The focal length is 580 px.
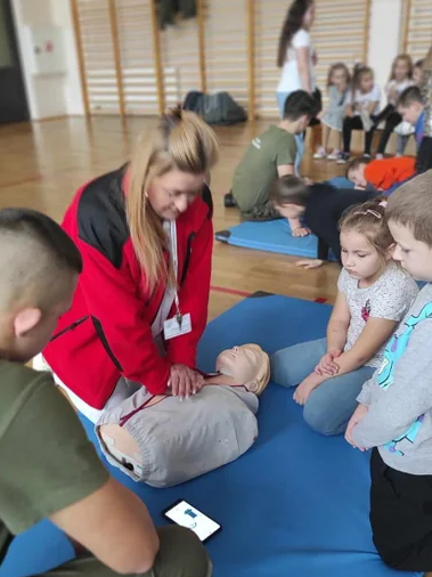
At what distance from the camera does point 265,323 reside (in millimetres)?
2602

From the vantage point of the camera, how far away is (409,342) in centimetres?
124

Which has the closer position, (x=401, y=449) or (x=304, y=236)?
(x=401, y=449)

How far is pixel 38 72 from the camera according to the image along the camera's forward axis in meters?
10.4

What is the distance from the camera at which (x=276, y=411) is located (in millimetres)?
1996

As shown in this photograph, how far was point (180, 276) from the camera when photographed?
1.94 m

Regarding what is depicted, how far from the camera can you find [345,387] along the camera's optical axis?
185 cm

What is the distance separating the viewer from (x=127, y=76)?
1047cm

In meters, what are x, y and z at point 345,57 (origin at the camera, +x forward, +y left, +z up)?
(8.29, -1.79, 3.17)

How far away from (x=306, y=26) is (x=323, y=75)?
3320mm

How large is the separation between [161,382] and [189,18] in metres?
8.78

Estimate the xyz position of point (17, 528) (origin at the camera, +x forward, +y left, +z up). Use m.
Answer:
(0.78, 0.28, -0.33)

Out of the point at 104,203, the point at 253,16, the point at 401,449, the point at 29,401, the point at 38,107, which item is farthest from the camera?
the point at 38,107

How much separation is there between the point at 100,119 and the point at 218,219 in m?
6.94

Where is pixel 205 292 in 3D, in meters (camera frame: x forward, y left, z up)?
(2.03, 0.04, -0.02)

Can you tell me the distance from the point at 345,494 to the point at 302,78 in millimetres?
4636

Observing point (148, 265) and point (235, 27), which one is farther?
point (235, 27)

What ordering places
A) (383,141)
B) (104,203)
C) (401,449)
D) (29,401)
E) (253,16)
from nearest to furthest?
(29,401)
(401,449)
(104,203)
(383,141)
(253,16)

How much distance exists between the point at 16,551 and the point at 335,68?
6.21 metres

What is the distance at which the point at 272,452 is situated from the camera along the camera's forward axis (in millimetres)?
1797

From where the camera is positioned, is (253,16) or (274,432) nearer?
(274,432)

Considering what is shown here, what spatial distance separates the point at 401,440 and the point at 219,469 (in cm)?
63

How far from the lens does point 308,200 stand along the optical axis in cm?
314
